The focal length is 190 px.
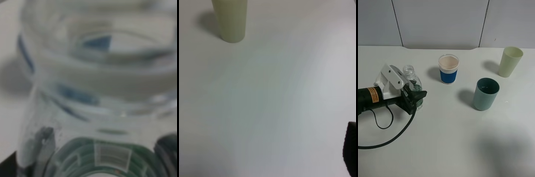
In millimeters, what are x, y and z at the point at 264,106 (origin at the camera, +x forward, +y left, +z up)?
(339, 5, -33)

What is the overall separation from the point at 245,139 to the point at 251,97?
80 mm

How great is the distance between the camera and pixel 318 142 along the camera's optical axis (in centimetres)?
31.2

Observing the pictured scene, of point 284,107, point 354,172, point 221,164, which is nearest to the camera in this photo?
point 354,172

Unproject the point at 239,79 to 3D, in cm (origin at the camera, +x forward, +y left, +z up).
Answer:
(36.8, 5.6, 1.8)

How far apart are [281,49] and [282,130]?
196 millimetres

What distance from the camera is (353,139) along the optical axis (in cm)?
9.7

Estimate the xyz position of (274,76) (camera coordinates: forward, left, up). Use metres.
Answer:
(0.382, -0.015, 0.024)

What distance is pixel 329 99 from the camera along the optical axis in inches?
14.35

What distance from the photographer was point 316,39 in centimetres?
45.8

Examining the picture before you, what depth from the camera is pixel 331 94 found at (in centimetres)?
37.2

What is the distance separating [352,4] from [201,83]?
0.489m

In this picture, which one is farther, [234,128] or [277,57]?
[277,57]

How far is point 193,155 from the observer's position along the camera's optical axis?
277mm

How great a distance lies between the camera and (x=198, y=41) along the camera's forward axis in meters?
0.413

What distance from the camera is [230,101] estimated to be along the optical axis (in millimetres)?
337

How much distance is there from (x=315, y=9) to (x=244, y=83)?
31.7cm

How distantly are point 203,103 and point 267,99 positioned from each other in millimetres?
116

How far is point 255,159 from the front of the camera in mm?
284

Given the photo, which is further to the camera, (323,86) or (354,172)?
(323,86)

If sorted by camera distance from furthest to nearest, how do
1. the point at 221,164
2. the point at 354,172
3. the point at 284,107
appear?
the point at 284,107
the point at 221,164
the point at 354,172

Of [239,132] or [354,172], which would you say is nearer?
[354,172]

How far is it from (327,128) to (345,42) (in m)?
0.239
